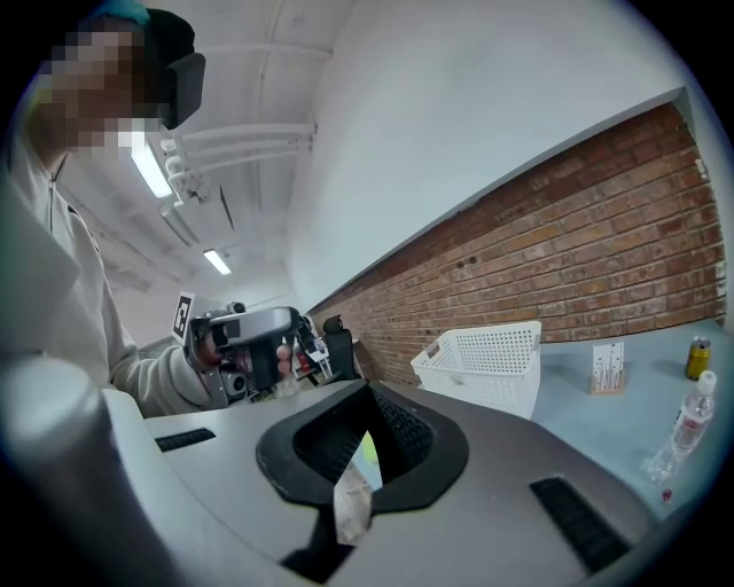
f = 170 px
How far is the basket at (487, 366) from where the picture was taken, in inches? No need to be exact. 21
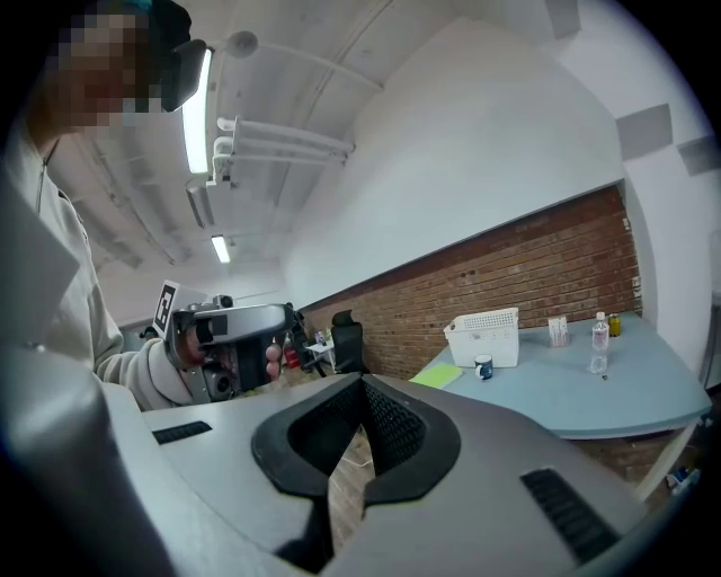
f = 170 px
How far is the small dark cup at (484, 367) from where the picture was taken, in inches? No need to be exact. 23
